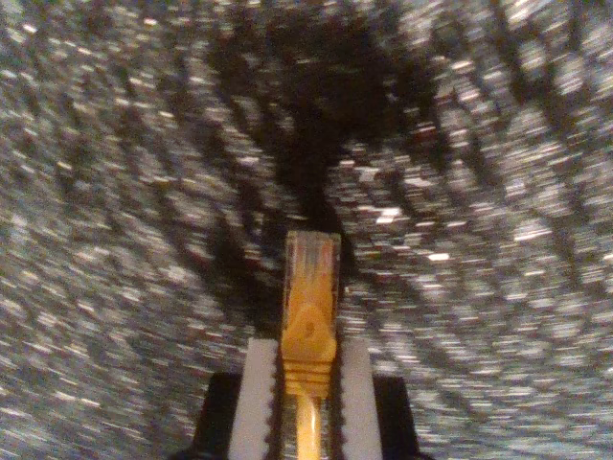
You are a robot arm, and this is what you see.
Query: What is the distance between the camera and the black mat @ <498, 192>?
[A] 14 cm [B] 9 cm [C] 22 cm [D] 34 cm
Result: [A]
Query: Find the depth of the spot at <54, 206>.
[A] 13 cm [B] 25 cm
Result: [A]
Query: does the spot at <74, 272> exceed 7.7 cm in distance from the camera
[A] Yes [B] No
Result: [A]
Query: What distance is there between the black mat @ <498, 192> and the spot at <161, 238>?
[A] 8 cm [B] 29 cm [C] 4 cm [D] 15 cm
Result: [A]
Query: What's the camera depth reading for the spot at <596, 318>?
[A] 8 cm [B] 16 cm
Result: [B]
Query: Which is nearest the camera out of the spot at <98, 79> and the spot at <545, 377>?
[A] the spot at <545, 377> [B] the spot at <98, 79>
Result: [B]
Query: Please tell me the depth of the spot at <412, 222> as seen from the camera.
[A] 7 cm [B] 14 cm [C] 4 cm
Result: [B]
